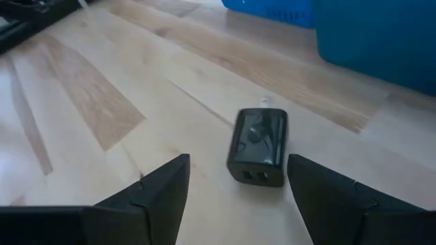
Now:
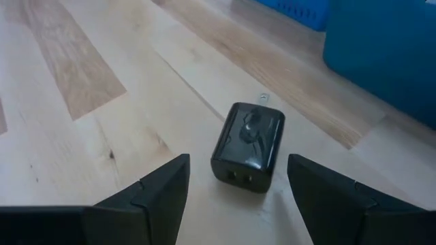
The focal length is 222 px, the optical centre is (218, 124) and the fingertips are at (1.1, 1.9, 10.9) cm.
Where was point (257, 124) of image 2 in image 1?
[260, 124]
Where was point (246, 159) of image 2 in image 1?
[258, 158]
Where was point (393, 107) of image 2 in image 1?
[398, 86]
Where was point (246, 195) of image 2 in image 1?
[266, 191]
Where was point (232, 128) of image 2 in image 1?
[242, 133]
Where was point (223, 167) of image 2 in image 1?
[238, 169]
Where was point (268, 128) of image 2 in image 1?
[272, 126]
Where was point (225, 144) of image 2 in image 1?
[237, 148]
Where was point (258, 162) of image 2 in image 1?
[270, 159]
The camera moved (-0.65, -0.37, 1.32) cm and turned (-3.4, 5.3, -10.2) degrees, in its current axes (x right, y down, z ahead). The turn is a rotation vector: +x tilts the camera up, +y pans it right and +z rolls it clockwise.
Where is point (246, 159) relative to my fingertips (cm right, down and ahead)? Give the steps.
Same point in image 1: (258, 158)
Lens distortion: small
With the camera's turn undone = (258, 158) rotated by (3.4, -5.3, 10.2) degrees = (232, 149)
Parallax in x = 232 - 246 = -14 px
Pixels from centre = 232 - 218 = 14 px
Depth = (focal length · move right - pixels from centre · move ahead) / parallax = (222 · (-0.65) - 14 · 1.32) / (-14) = (-144.3 - 18.48) / (-14) = -162.78 / (-14) = 11.6 cm
Right of the camera = (x - centre x) · depth / focal length = (246 - 218) · 11.6 / 222 = 1.5 cm
Down from the camera = (y - centre y) · depth / focal length = (159 - 124) · 11.6 / 222 = 1.8 cm
Offset = (right, down, depth) - fingertips = (1.5, 1.8, 11.6) - (1.1, 1.9, 10.9) = (0.4, -0.1, 0.7) cm
Between the fingers? maybe
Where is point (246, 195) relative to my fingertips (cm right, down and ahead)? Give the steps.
Same point in image 1: (266, 191)
Lens distortion: small, but the point shifts too little to triangulate reliably
Depth ≈ 12.8 cm
Right of the camera = (x - centre x) · depth / focal length = (246 - 218) · 12.8 / 222 = 1.6 cm
Down from the camera = (y - centre y) · depth / focal length = (195 - 124) · 12.8 / 222 = 4.1 cm
Offset = (right, down, depth) - fingertips = (1.6, 4.1, 12.8) - (1.1, 1.9, 10.9) = (0.5, 2.2, 1.9) cm
Between the fingers? no
